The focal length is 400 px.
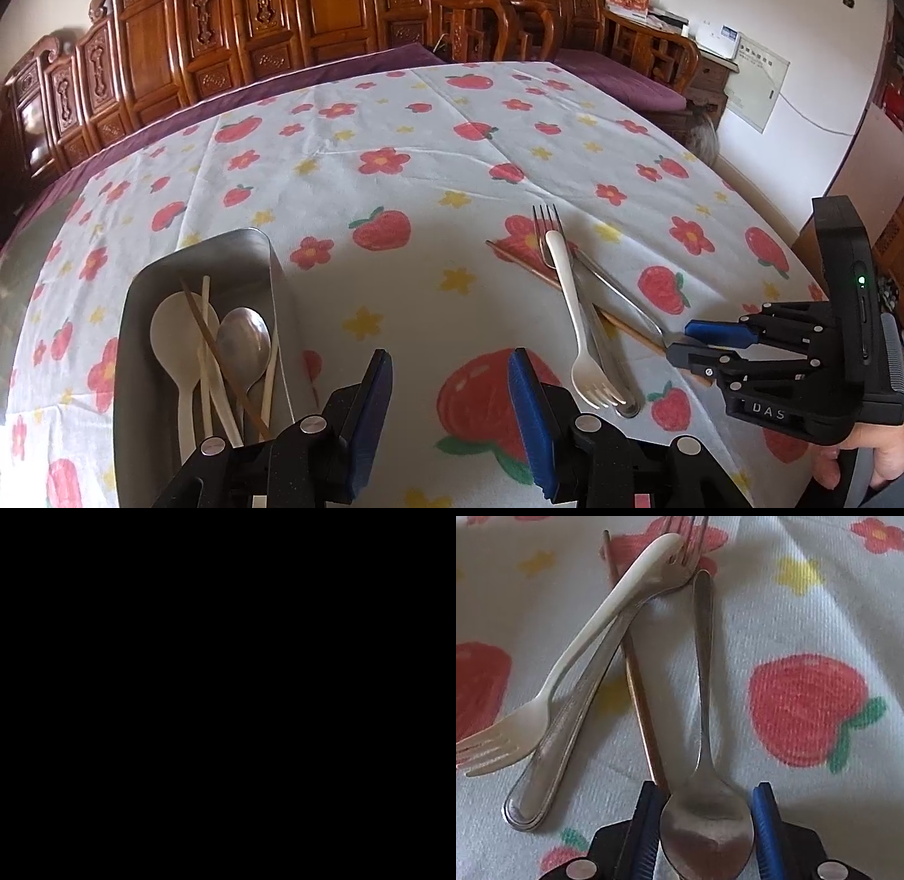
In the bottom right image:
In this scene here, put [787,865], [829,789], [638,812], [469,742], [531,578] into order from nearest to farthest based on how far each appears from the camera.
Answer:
[787,865]
[638,812]
[829,789]
[469,742]
[531,578]

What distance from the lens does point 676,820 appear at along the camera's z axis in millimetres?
122

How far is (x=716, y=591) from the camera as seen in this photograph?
0.182m

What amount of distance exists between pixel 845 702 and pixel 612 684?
93 mm

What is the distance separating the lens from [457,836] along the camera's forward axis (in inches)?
5.34

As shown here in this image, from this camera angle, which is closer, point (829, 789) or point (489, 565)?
point (829, 789)

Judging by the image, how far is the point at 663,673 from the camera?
0.161m

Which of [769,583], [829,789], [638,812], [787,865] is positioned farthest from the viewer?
[769,583]

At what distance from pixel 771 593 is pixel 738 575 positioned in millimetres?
20

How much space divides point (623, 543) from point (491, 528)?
0.122 metres

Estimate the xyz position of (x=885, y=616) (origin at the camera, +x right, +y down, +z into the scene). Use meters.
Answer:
(0.093, -0.037, 0.162)

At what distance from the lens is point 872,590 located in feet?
0.560

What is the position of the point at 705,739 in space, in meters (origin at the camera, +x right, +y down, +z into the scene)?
(0.009, 0.015, 0.144)

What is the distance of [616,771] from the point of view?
0.142m

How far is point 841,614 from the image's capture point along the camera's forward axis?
0.542ft

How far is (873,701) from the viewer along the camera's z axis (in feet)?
0.464

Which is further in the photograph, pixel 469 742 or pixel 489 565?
pixel 489 565

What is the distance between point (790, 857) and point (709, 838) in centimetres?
3.8

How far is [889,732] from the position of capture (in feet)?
0.439

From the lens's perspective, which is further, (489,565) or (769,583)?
(489,565)

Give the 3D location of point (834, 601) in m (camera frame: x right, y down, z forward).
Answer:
(0.071, -0.045, 0.170)

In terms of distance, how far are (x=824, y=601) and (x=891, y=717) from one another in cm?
6.4

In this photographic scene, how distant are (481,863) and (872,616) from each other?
194mm
